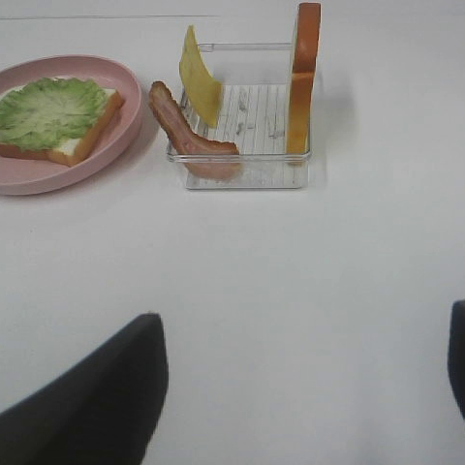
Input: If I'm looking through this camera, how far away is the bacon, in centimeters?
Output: approximately 45.1 cm
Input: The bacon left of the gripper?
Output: yes
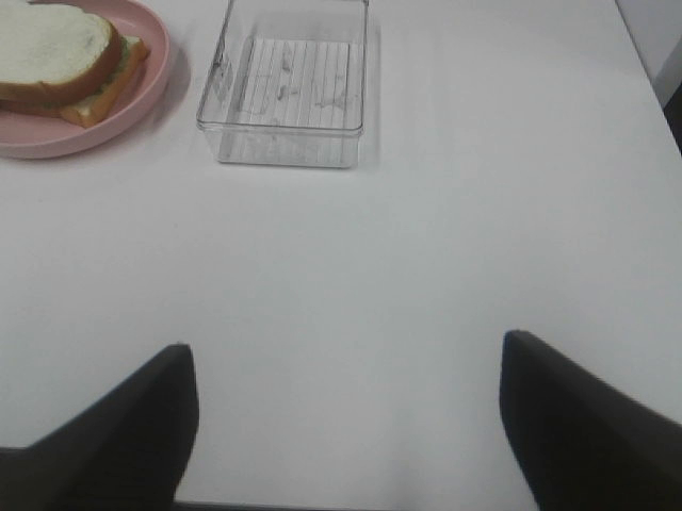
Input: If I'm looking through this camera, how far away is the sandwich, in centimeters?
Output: approximately 44.5 cm
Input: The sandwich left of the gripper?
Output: yes
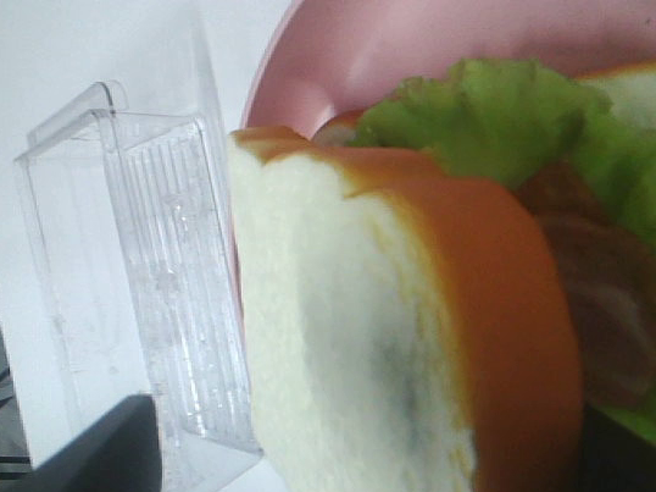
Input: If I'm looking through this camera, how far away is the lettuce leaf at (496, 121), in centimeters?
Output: approximately 14.4 cm
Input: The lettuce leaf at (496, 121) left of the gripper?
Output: no
